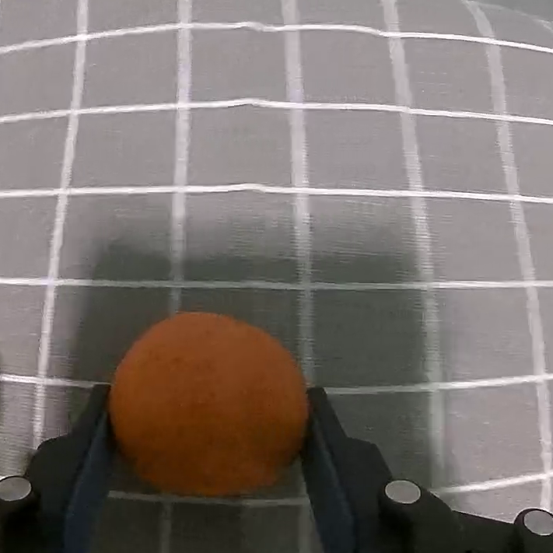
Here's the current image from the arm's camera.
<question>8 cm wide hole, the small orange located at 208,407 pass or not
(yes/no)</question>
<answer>yes</answer>
